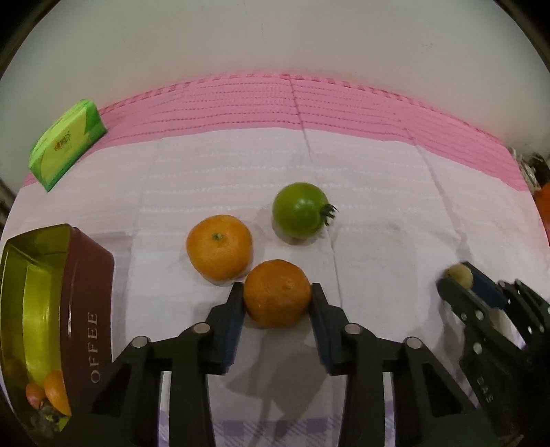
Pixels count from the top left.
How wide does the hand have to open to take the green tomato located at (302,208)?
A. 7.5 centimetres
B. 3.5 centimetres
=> B
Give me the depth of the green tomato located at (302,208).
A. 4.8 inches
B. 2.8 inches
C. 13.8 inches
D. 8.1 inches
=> A
